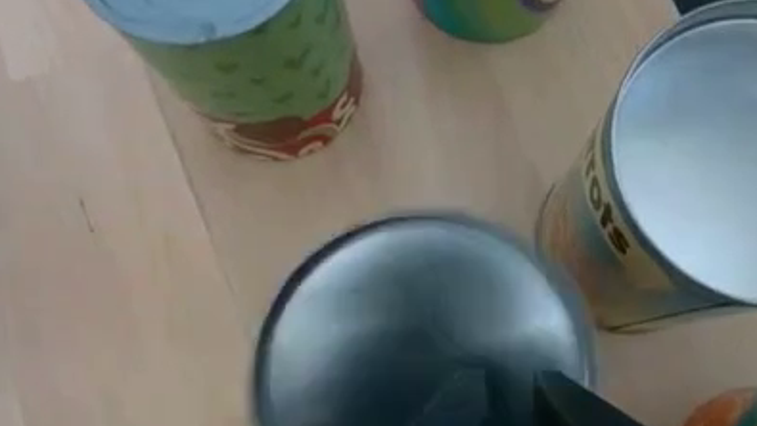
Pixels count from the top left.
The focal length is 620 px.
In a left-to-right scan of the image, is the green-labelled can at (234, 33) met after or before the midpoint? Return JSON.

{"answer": "before"}

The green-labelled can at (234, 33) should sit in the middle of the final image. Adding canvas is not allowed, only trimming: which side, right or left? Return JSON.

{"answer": "right"}

